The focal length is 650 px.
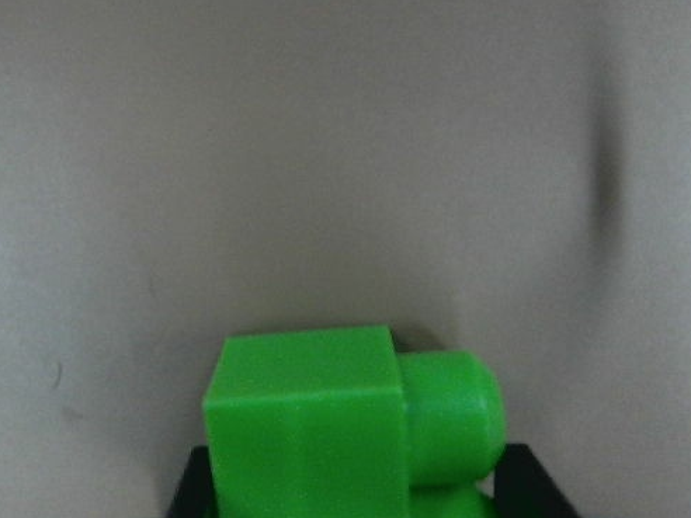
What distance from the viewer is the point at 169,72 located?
135 millimetres

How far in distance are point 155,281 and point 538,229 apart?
0.285 feet

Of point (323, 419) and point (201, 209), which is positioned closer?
point (323, 419)

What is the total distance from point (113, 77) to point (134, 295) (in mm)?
49

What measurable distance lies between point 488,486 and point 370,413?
0.149ft

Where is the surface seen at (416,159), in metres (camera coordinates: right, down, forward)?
(0.015, -0.022, 0.142)

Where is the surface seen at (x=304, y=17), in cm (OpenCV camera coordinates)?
(-0.9, -5.0, 13.3)

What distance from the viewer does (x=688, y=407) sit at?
160 millimetres

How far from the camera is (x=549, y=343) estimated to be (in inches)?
6.06

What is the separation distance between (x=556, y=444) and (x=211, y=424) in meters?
0.086

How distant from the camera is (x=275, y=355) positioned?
139mm

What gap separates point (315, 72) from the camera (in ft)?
0.446

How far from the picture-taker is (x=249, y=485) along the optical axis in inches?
4.90

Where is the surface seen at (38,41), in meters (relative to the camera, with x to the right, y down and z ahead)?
(-0.064, -0.046, 0.133)

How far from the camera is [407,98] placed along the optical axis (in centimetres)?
13.8

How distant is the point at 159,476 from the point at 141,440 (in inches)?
0.43

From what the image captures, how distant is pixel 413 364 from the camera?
0.452ft

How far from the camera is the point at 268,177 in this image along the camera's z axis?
14.2 cm

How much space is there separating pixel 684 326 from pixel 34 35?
0.157 meters

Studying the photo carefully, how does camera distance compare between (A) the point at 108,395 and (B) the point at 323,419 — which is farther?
(A) the point at 108,395

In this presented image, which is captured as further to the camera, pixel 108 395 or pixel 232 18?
pixel 108 395
